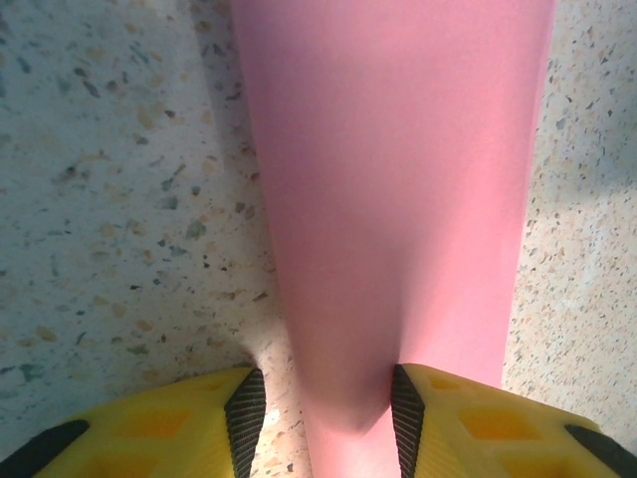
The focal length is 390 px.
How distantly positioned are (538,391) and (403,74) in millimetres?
169

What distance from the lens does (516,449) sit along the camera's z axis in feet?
0.181

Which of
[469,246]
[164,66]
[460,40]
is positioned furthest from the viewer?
[469,246]

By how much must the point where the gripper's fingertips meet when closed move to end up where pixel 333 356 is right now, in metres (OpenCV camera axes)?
(0.003, -0.005, 0.004)

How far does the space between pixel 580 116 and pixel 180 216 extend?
124mm

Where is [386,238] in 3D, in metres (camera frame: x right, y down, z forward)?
(0.016, 0.000, 0.092)

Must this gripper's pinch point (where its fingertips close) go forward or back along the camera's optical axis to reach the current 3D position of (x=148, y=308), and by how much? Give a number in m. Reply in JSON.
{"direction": "back", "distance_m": 0.020}

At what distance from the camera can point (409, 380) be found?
78mm

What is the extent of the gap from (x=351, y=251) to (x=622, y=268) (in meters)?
0.164

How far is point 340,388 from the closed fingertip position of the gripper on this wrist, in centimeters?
1.2

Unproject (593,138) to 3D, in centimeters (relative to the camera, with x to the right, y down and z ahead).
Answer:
(9.3, -3.4, 13.0)

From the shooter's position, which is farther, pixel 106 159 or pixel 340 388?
pixel 340 388

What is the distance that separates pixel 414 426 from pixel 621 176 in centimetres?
13.8

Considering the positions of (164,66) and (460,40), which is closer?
(164,66)

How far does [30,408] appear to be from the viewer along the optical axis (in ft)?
0.223

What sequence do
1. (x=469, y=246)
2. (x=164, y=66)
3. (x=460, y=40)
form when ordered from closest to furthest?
(x=164, y=66)
(x=460, y=40)
(x=469, y=246)

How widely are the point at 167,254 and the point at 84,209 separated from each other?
1.6 centimetres

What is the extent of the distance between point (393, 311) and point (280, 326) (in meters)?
0.031

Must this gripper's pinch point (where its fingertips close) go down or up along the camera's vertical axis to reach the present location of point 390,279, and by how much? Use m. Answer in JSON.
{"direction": "up", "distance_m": 0.024}

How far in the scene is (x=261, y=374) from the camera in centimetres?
9.1

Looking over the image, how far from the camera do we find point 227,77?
0.215 feet

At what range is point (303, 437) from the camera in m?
0.108

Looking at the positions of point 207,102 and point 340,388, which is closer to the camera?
point 207,102

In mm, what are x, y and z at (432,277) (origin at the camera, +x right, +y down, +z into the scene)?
(31, 11, 106)

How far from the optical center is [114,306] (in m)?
0.069

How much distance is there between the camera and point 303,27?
0.216 feet

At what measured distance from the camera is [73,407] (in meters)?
0.072
